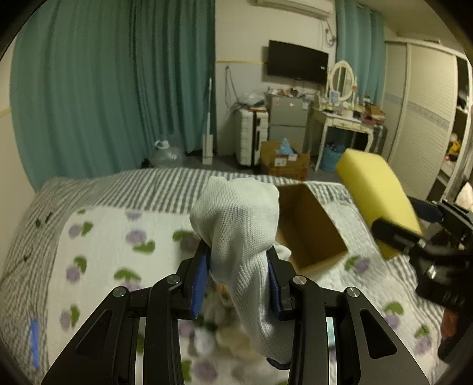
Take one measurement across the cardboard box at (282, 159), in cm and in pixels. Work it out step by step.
Actual size ≈ 46.7 cm
Edges: (260, 156), (309, 164)
Apparent size = √((309 − 260)² + (164 − 156)²) = 50 px
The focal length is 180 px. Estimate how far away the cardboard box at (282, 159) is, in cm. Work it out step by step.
Distance = focal length × actual size / apparent size = 180 × 46.7 / 50 = 168.1 cm
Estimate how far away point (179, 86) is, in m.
1.687
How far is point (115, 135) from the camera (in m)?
1.308
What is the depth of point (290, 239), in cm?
39.6
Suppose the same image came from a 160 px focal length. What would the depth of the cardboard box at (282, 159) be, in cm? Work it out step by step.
Distance = focal length × actual size / apparent size = 160 × 46.7 / 50 = 149.4 cm
